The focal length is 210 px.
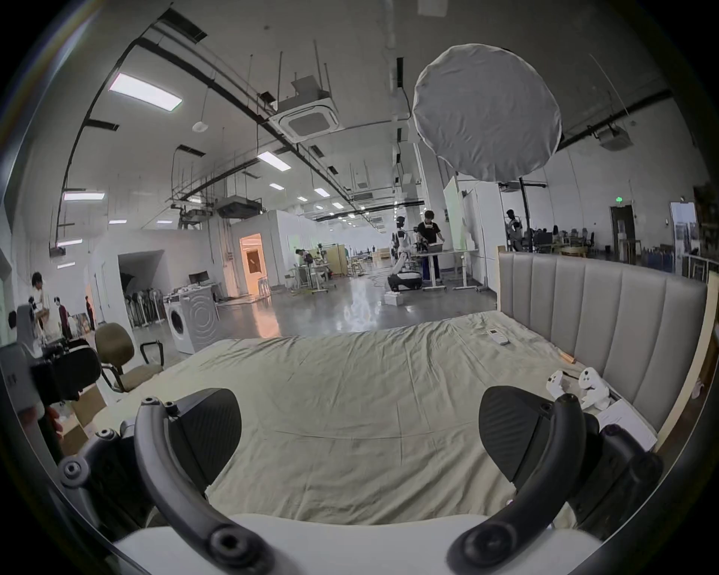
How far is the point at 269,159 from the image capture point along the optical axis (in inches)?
155.16

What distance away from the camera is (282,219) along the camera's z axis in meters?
7.189

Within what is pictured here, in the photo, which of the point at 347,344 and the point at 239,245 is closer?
the point at 347,344

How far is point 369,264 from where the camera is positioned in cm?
748.8

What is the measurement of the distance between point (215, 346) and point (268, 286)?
606.5cm

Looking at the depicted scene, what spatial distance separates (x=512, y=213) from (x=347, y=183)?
6161 millimetres

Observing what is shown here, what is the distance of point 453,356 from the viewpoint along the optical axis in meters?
0.769

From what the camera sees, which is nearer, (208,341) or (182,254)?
(208,341)

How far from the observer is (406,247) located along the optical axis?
4.270m

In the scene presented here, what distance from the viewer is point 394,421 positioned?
0.498 meters

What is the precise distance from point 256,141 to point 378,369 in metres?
7.114

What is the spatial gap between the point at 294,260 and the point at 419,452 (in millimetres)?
7740

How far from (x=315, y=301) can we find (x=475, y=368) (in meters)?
4.431

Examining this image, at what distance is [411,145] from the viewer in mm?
6069

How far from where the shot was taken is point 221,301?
21.754 ft

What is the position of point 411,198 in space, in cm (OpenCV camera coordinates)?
(190.9, -326.6, 725.1)

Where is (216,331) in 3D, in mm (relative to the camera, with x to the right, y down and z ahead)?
(-2063, 635, 2564)

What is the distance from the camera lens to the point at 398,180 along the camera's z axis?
293.29 inches

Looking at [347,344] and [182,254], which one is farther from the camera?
[182,254]

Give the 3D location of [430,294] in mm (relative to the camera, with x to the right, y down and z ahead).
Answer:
(1306, 125, 3774)

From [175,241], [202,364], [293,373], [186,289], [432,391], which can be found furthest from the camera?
[175,241]

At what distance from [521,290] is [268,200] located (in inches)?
339.05

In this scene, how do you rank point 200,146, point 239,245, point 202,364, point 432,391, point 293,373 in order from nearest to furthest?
1. point 432,391
2. point 293,373
3. point 202,364
4. point 200,146
5. point 239,245
